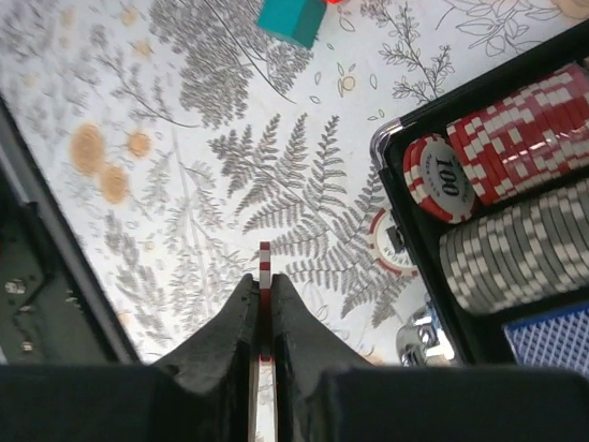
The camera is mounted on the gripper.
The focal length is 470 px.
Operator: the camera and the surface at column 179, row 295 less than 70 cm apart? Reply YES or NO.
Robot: YES
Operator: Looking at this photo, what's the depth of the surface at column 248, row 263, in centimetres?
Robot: about 29.7 cm
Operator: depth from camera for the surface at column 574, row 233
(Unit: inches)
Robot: about 7.0 in
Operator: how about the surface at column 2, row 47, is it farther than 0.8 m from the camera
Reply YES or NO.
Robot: NO
